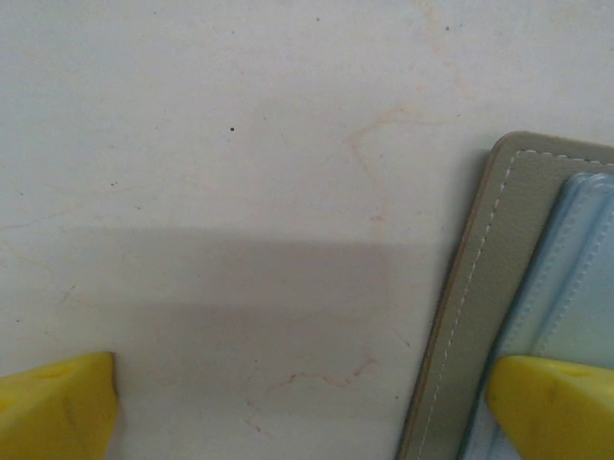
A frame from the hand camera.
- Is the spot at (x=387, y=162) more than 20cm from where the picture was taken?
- No
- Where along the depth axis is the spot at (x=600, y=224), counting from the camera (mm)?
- About 73mm
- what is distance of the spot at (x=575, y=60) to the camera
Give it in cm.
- About 6.7cm
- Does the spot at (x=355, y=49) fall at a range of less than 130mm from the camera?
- Yes
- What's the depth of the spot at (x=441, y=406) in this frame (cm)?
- About 8.7cm
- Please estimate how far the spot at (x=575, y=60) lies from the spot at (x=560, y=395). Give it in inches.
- About 2.4in
